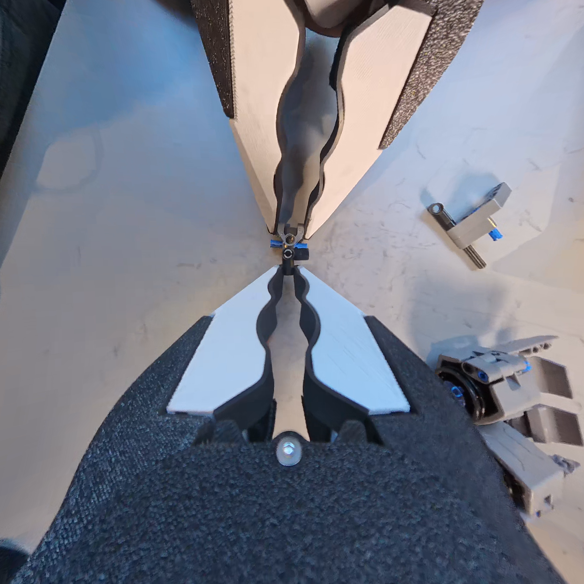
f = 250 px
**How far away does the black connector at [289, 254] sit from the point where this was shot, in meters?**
0.145 meters.

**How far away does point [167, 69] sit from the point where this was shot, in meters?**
0.162 meters.

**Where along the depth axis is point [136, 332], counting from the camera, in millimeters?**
160 millimeters.

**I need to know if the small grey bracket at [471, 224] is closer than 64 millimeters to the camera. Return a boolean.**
False

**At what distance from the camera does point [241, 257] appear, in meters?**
0.163 meters.

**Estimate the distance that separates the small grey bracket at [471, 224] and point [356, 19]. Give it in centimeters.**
12.5 centimeters.

